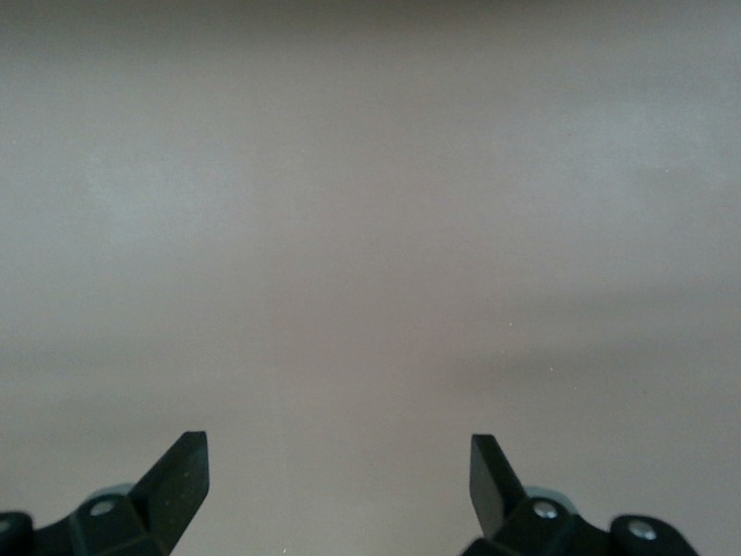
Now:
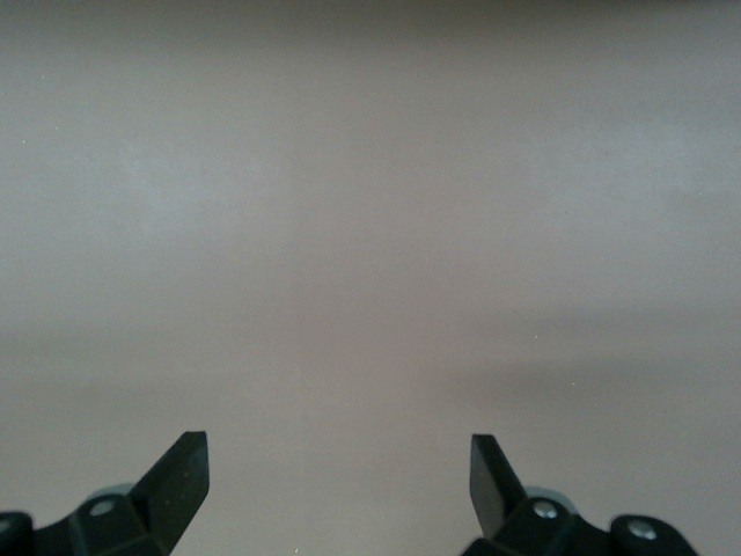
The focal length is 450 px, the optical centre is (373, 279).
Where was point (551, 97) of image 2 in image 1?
[511, 82]
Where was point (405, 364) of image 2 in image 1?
[381, 358]
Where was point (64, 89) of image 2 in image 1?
[18, 102]
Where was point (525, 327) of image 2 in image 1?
[498, 314]
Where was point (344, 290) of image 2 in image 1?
[314, 288]
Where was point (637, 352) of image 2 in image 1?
[613, 333]
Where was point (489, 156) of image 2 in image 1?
[451, 145]
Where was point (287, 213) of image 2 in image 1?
[252, 215]
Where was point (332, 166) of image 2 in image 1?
[294, 164]
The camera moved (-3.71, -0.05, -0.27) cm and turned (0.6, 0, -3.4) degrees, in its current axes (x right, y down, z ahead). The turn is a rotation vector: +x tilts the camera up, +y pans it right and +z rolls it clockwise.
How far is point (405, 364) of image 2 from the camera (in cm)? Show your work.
In image 1: (381, 358)
Lens distortion: small
Without the rotation = (381, 358) rotated by (-0.6, 0, 3.4) degrees = (376, 363)
Disparity in x = 376 − 405 = -29 px
Pixels from centre = 376 − 373 = 3 px
Depth = (focal length × move right − pixels from centre × move ahead) ÷ disparity = (450 × (-3.71) − 3 × (-0.27)) ÷ (-29) = (-1669.5 − (-0.81)) ÷ (-29) = -1668.69 ÷ (-29) = 57.5 cm
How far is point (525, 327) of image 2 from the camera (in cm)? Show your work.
In image 1: (498, 314)
Lens distortion: small
Without the rotation = (498, 314) rotated by (-0.6, 0, 3.4) degrees = (496, 326)
Disparity in x = 496 − 525 = -29 px
Pixels from centre = 496 − 373 = 123 px
Depth = (focal length × move right − pixels from centre × move ahead) ÷ disparity = (450 × (-3.71) − 123 × (-0.27)) ÷ (-29) = (-1669.5 − (-33.21)) ÷ (-29) = -1636.29 ÷ (-29) = 56.4 cm
